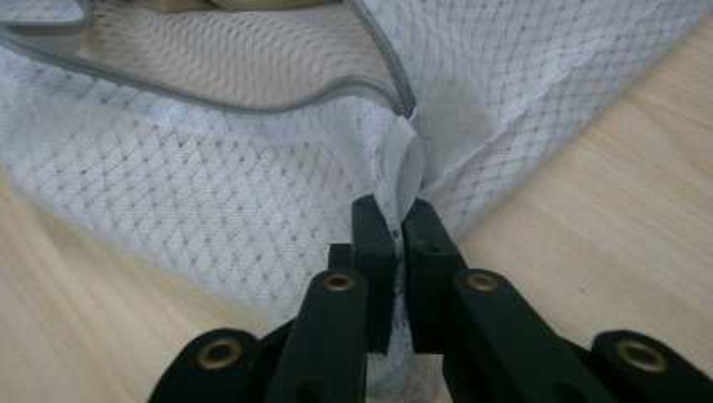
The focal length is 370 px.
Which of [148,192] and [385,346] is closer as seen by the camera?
[385,346]

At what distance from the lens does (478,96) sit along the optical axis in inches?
5.37

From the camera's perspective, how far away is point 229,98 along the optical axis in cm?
16.5

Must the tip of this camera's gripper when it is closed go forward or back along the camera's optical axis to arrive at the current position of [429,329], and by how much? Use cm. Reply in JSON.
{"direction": "back", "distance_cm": 3.5}

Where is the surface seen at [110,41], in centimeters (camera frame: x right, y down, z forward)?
(-12.1, -7.9, 17.9)

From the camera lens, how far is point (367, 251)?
7.7 centimetres

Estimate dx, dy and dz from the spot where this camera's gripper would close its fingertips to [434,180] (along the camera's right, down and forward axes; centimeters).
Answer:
(1.6, -1.3, 0.4)

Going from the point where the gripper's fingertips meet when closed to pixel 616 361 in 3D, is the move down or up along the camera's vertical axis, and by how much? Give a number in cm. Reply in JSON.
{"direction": "down", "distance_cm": 1.8}

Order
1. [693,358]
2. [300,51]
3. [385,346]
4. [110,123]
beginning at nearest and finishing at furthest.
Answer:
[385,346] → [693,358] → [110,123] → [300,51]

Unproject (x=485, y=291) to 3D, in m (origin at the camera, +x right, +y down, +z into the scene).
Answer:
(0.024, 0.017, 0.068)

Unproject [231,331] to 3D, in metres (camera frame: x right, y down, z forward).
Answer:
(-0.021, 0.022, 0.062)

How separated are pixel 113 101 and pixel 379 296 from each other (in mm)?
134

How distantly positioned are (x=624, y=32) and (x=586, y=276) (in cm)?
10.3

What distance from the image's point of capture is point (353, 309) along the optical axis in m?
0.063

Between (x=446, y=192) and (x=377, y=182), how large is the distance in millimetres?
31

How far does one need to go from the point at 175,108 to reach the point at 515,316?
0.148 m

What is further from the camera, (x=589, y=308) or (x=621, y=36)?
(x=621, y=36)

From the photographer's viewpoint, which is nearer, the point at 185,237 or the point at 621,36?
the point at 185,237

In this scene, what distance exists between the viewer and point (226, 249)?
0.392ft

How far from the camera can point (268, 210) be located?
12.9 cm

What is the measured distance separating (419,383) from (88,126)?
14.9 cm

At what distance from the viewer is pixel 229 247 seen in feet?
0.393

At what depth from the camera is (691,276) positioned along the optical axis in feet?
0.415

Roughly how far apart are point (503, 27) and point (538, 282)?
105 millimetres

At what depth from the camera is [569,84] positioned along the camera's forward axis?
0.453 ft

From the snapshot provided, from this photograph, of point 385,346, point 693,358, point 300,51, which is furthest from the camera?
point 300,51

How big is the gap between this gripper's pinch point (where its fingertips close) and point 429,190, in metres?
0.017
